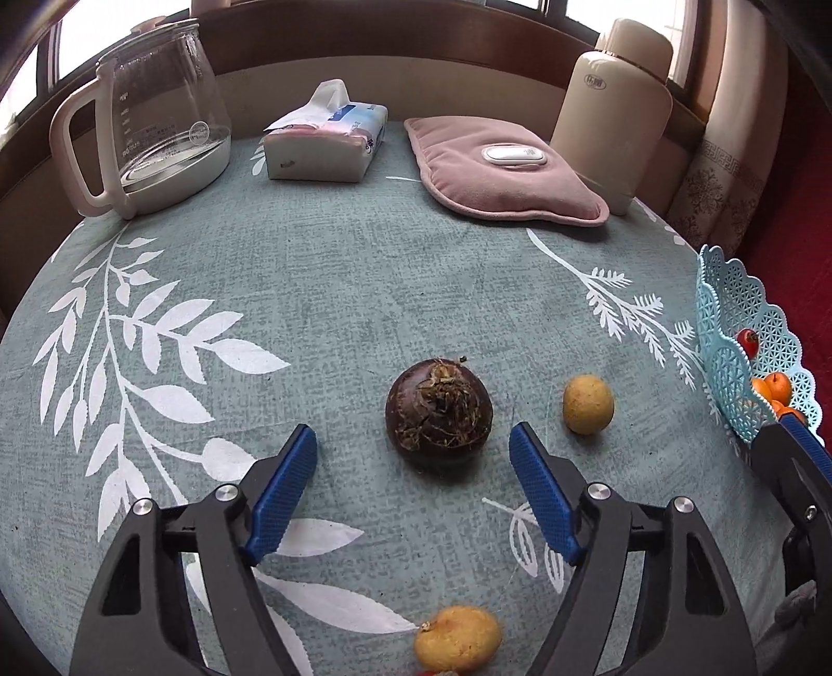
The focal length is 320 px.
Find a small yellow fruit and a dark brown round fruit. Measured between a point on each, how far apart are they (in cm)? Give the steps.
Small yellow fruit: at (588, 397), depth ≈ 12.3 cm
Dark brown round fruit: at (440, 412), depth ≈ 11.1 cm
Offset in the image plane ≈ 6.6 cm
Depth offset = 12.3 − 11.1 = 1.2 cm
Straight-line distance = √(offset in the image plane² + depth offset²) = √(6.6² + 1.2²) = 6.7 cm
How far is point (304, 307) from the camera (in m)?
0.158
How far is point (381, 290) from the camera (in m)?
0.171
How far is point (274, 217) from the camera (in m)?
0.200
